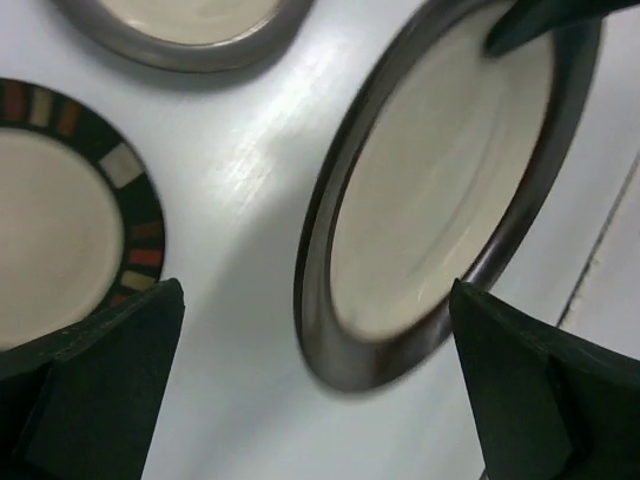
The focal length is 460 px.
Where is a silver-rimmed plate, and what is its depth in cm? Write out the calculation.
Location: (120, 19)
Edge pixels: (63, 11), (308, 11)
Apparent size = 308 − 63 = 245 px
Actual size ≈ 18.3 cm
Distance from the camera = focal length × actual size / apparent size = 460 × 18.3 / 245 = 34.4 cm
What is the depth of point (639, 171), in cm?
49.7
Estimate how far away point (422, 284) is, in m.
0.256
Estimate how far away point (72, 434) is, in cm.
8.8
